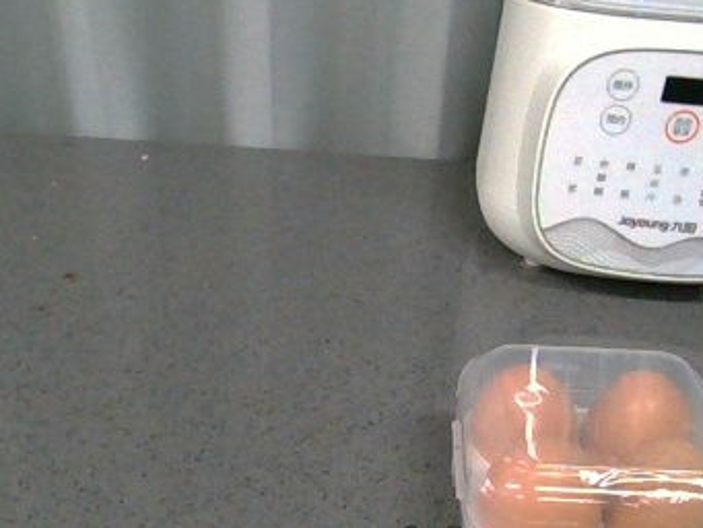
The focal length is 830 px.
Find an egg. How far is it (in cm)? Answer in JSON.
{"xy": [642, 411], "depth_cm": 31.6}
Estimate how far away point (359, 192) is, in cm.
67.9
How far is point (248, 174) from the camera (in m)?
0.702
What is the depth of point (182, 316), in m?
0.480
